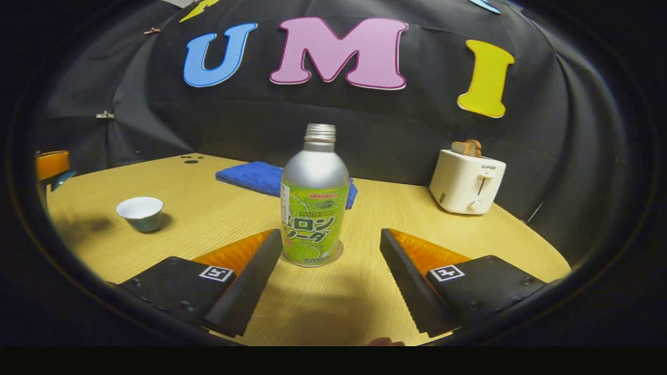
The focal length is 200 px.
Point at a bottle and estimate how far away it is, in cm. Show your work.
Location: (315, 205)
Endpoints: (280, 190), (347, 200)
Apparent span = sqrt((347 - 280)^2 + (200 - 190)^2) = 68 px
Real span: about 6.4 cm
Distance = focal length * real span / apparent span = 200 * 6.4 / 68 = 18.8 cm
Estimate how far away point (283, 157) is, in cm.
63.9
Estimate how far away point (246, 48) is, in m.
0.508
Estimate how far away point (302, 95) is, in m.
0.540
